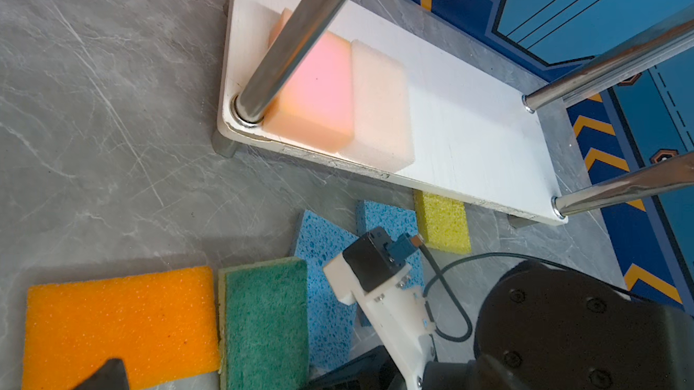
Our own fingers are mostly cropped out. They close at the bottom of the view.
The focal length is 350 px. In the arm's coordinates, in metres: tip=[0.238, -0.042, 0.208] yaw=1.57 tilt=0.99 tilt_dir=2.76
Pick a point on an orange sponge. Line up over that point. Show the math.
Orange sponge: pixel (144, 319)
Spot straight below the gripper: (167, 361)
Gap right in the picture ≈ -0.019 m
Gap up in the picture ≈ 0.025 m
Picture right, in the arm's axes = (cos(yaw), sin(yaw)) = (cos(1.57), sin(1.57)) = (0.001, 1.000)
Picture up, in the arm's axes = (-sin(yaw), cos(yaw)) = (-1.000, 0.001)
Move = gap right × picture right + gap up × picture up = -0.019 × (0.001, 1.000) + 0.025 × (-1.000, 0.001) = (-0.025, -0.019) m
Goal = tip + move = (0.238, -0.042) + (-0.025, -0.019) = (0.213, -0.061) m
Length of the move = √((-0.025)² + (-0.019)²) = 0.031 m
Lined up before moving (within 0.02 m)? 0.031 ≥ 0.02, so no
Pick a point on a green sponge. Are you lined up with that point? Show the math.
Green sponge: pixel (260, 290)
Spot straight below the gripper: (167, 361)
Gap right in the picture ≈ 0.062 m
Gap up in the picture ≈ 0.045 m
Picture right, in the arm's axes = (cos(yaw), sin(yaw)) = (cos(1.57), sin(1.57)) = (0.001, 1.000)
Picture up, in the arm's axes = (-sin(yaw), cos(yaw)) = (-1.000, 0.001)
Move = gap right × picture right + gap up × picture up = 0.062 × (0.001, 1.000) + 0.045 × (-1.000, 0.001) = (-0.045, 0.062) m
Goal = tip + move = (0.238, -0.042) + (-0.045, 0.062) = (0.193, 0.020) m
Length of the move = √((-0.045)² + 0.062²) = 0.077 m
Lined up (within 0.02 m)? 0.077 ≥ 0.02, so no
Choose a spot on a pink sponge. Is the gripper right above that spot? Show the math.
Pink sponge: pixel (309, 115)
Spot straight below the gripper: (167, 361)
Gap right in the picture ≈ 0.069 m
Gap up in the picture ≈ 0.161 m
Picture right, in the arm's axes = (cos(yaw), sin(yaw)) = (cos(1.57), sin(1.57)) = (0.001, 1.000)
Picture up, in the arm's axes = (-sin(yaw), cos(yaw)) = (-1.000, 0.001)
Move = gap right × picture right + gap up × picture up = 0.069 × (0.001, 1.000) + 0.161 × (-1.000, 0.001) = (-0.161, 0.069) m
Goal = tip + move = (0.238, -0.042) + (-0.161, 0.069) = (0.077, 0.027) m
Length of the move = √((-0.161)² + 0.069²) = 0.175 m
Lined up (within 0.02 m)? 0.175 ≥ 0.02, so no
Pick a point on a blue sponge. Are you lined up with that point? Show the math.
Blue sponge: pixel (322, 240)
Spot straight below the gripper: (167, 361)
Gap right in the picture ≈ 0.130 m
Gap up in the picture ≈ 0.094 m
Picture right, in the arm's axes = (cos(yaw), sin(yaw)) = (cos(1.57), sin(1.57)) = (0.001, 1.000)
Picture up, in the arm's axes = (-sin(yaw), cos(yaw)) = (-1.000, 0.001)
Move = gap right × picture right + gap up × picture up = 0.130 × (0.001, 1.000) + 0.094 × (-1.000, 0.001) = (-0.094, 0.130) m
Goal = tip + move = (0.238, -0.042) + (-0.094, 0.130) = (0.144, 0.088) m
Length of the move = √((-0.094)² + 0.130²) = 0.160 m
Lined up (within 0.02 m)? 0.160 ≥ 0.02, so no
